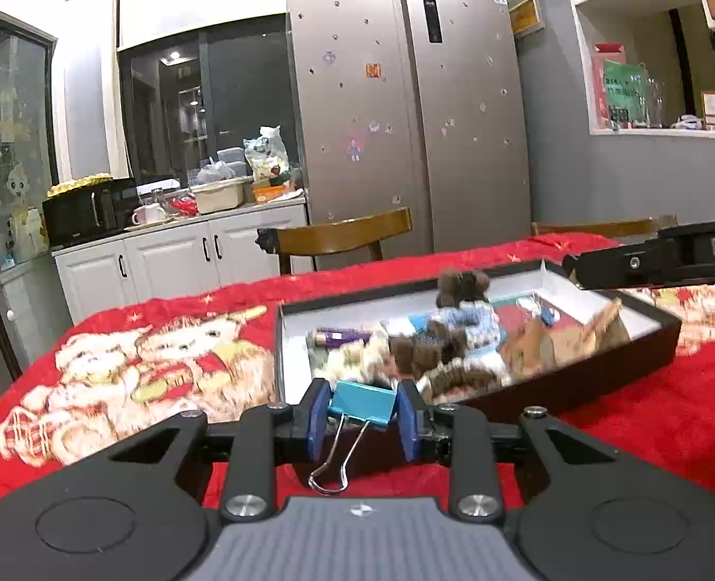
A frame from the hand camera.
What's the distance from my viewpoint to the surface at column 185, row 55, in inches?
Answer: 72.2
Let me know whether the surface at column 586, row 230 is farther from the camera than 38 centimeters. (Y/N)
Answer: Y
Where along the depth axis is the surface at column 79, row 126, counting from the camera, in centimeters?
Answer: 174.9
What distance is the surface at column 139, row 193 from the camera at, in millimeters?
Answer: 1884
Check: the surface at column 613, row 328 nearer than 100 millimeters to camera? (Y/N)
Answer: N
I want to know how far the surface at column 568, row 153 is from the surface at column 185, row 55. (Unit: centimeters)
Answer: 207.0
